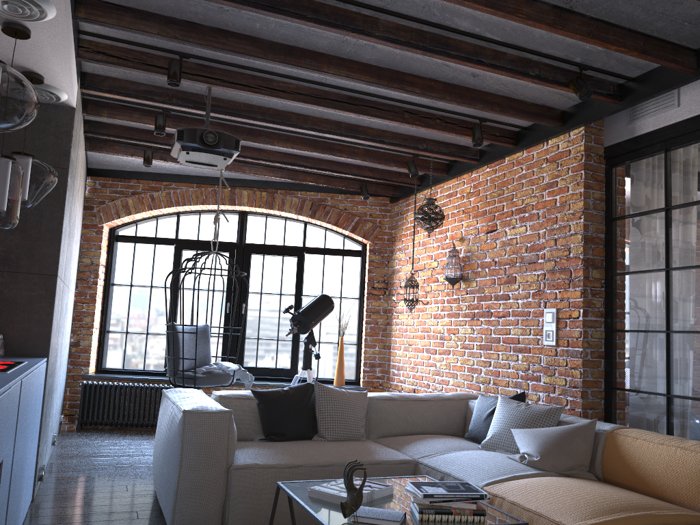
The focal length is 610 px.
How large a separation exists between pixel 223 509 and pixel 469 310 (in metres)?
2.82

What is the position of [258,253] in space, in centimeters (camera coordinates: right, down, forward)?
(-105, -14, 692)

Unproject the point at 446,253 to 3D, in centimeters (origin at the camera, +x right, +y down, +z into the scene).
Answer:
(90, -12, 567)

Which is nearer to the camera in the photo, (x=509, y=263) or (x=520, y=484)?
(x=520, y=484)

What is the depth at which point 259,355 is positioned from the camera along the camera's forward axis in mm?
43710

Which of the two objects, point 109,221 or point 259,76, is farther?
point 109,221

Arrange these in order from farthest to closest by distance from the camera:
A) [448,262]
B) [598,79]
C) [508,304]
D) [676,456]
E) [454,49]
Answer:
[448,262], [508,304], [598,79], [454,49], [676,456]

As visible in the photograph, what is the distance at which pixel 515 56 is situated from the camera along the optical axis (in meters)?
3.50

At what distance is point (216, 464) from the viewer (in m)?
3.12

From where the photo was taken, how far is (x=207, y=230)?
44.0m

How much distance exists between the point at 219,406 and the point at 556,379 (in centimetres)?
230

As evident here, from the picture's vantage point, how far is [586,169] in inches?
162

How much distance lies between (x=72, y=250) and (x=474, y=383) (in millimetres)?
3523

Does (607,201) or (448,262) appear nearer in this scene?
(607,201)

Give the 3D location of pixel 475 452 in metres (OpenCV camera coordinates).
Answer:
(0.75, 1.11, 3.61)

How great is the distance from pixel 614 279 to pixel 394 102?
1933 mm

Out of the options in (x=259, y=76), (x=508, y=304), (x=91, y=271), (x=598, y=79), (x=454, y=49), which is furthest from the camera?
(x=91, y=271)

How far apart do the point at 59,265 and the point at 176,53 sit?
1.48 metres

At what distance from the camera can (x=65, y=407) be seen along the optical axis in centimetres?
632

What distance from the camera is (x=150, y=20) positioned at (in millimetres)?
3228

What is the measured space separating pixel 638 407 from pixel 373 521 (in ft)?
7.71

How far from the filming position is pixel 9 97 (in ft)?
7.04

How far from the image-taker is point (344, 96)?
13.8 feet
